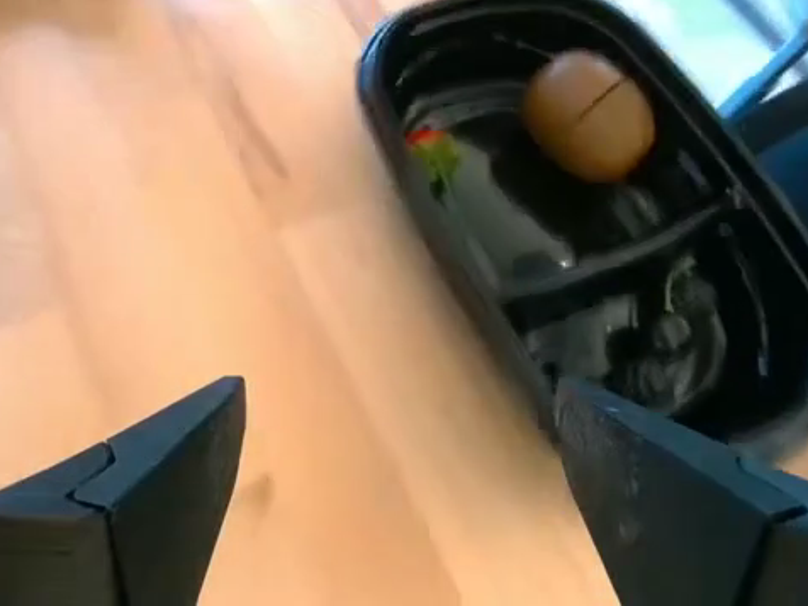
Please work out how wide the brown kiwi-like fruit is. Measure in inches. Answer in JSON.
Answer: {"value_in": 2.5}
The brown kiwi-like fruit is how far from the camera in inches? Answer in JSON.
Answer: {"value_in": 9.9}
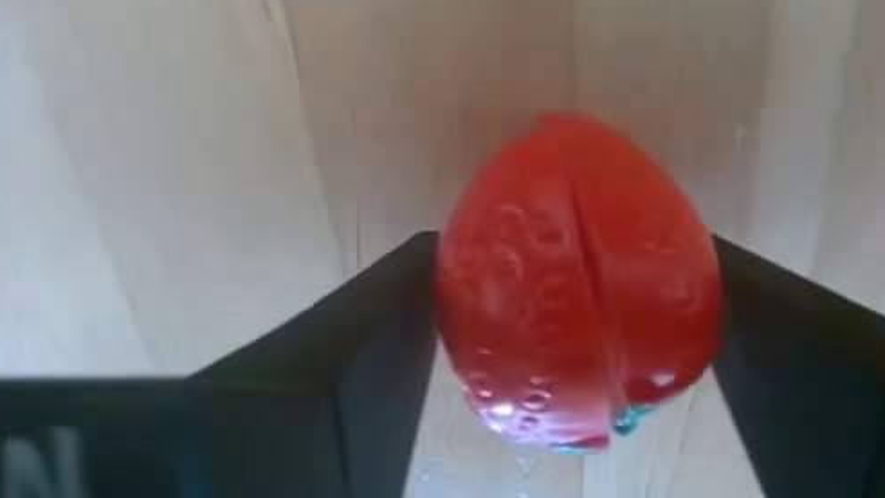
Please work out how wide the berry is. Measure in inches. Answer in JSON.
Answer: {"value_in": 1.6}
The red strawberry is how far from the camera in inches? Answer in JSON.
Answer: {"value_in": 2.9}
